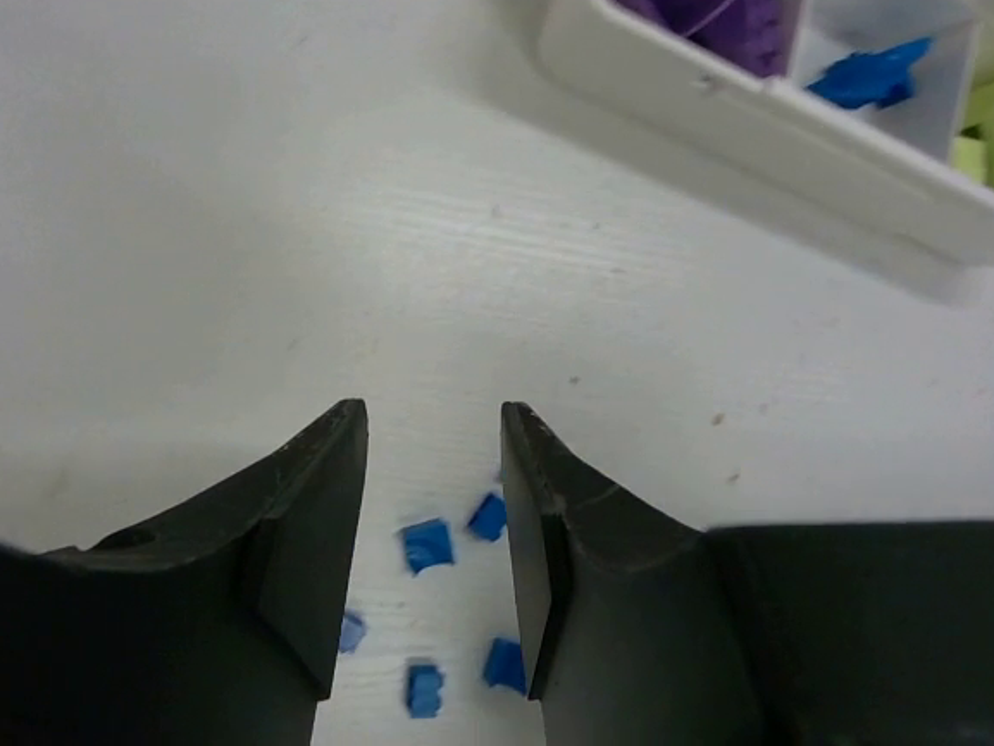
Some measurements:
- forward distance from fingertips along the gripper's pointing direction to the tiny dark blue lego @ column 428, row 547: 0.014 m
- the small blue brick @ column 424, row 677 left/right of gripper: left
- the small blue brick @ column 424, row 677 observed depth: 0.242 m
- the tiny blue brick @ column 505, row 669 horizontal offset from tool tip: right: 0.020 m
